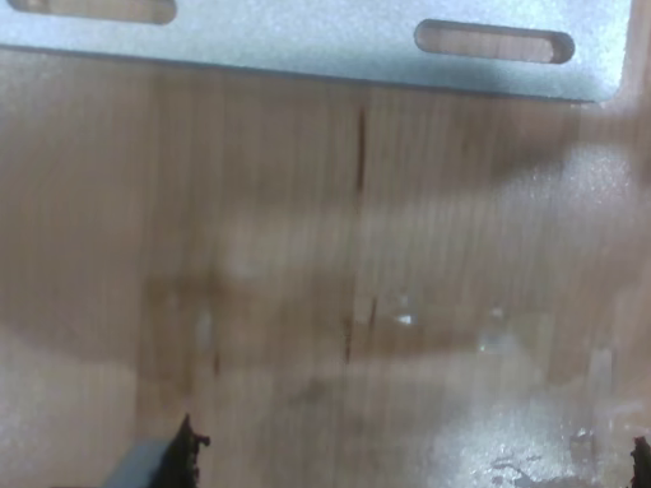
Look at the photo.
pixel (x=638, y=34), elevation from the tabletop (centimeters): 0.0
